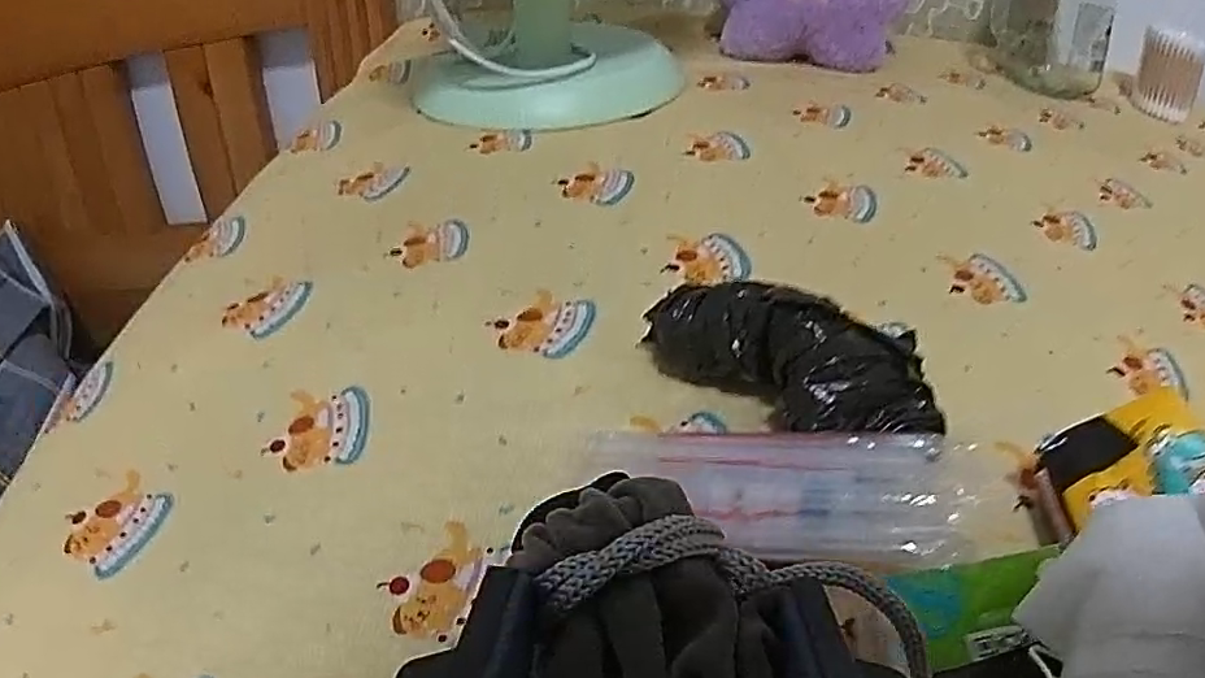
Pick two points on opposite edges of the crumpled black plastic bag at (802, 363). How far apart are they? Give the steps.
Actual span ≈ 9.5 cm
Edge pixels: (646, 311), (941, 409)
Span in pixels = √((941 - 646)² + (409 - 311)²) = 311 px
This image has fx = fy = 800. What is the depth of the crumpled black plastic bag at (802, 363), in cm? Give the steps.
Depth = focal length × actual span / span in pixels = 800 × 9.5 / 311 = 24.4 cm
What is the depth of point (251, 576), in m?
0.198
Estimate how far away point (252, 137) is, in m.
0.655
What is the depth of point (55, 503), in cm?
21.0
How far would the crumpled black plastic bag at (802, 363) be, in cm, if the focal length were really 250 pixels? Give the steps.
Depth = focal length × actual span / span in pixels = 250 × 9.5 / 311 = 7.6 cm
